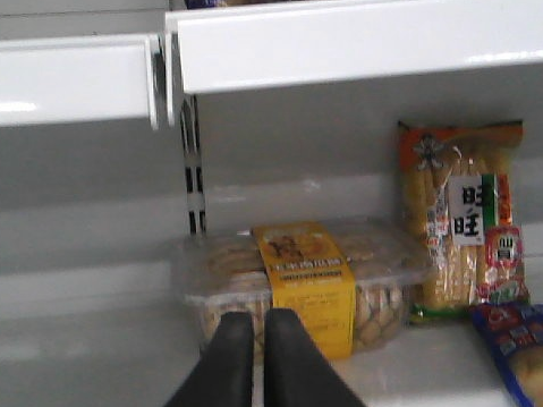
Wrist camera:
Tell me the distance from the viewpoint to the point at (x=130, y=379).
Around 51.5 centimetres
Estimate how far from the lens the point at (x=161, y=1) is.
Around 55.1 centimetres
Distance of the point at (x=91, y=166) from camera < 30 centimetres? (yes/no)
No
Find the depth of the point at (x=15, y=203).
Around 58.5 centimetres
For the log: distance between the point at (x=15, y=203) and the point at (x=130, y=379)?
Around 22.6 centimetres
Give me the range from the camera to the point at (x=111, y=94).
Around 22.4 centimetres
